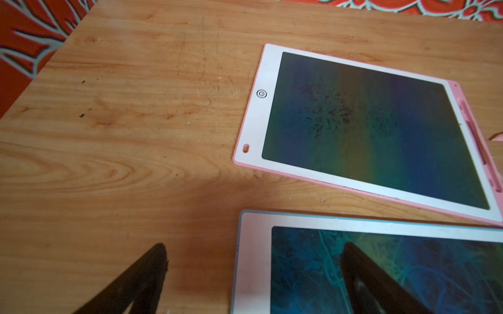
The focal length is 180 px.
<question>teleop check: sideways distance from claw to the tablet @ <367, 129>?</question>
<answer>About 13.5 cm to the right.</answer>
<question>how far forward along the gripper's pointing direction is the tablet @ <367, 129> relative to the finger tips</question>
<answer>Around 13.5 cm to go.</answer>
